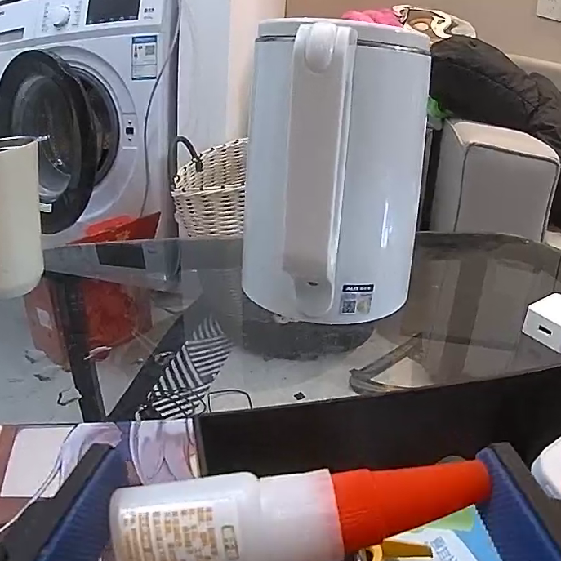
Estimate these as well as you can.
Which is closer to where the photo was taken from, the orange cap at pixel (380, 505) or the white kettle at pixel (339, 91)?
the orange cap
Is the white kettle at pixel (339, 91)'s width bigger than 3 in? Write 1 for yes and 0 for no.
1
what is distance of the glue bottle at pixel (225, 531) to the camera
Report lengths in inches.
3.6 in
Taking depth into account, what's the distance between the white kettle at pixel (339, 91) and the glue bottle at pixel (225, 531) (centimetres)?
23.4 cm
